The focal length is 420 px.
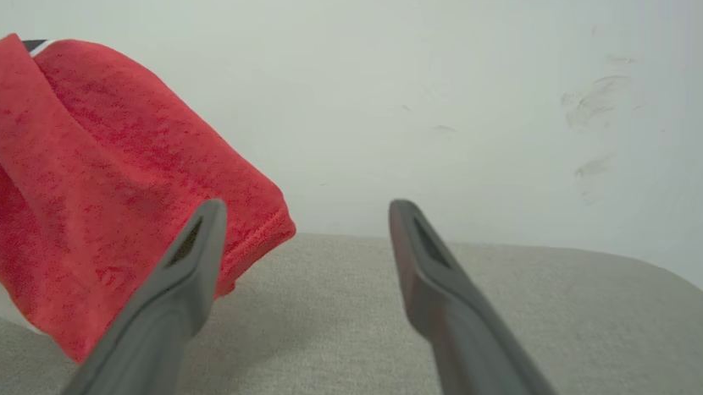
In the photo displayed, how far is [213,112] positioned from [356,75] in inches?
8.06

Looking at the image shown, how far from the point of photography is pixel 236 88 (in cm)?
54.8

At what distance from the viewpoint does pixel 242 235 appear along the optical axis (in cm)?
18.5

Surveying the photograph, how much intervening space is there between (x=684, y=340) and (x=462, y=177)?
1.061ft

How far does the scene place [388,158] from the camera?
592 millimetres

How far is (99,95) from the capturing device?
0.164 metres

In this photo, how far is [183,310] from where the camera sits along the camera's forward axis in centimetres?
7.6

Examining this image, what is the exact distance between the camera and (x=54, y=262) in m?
0.165

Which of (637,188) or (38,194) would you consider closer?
(38,194)

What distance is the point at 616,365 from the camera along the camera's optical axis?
29.4cm

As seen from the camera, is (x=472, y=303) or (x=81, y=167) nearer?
(x=472, y=303)

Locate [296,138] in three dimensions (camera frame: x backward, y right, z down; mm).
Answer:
(-578, -79, -85)

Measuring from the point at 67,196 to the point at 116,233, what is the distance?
25 mm

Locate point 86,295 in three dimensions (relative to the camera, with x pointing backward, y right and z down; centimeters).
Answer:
(-16.6, -11.4, 4.3)

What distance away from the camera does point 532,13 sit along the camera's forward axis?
51.9 centimetres

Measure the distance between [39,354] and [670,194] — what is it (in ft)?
2.474

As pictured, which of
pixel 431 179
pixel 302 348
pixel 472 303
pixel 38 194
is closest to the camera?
pixel 472 303

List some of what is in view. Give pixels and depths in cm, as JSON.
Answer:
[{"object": "wall", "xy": [441, 15], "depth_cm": 51.8}]
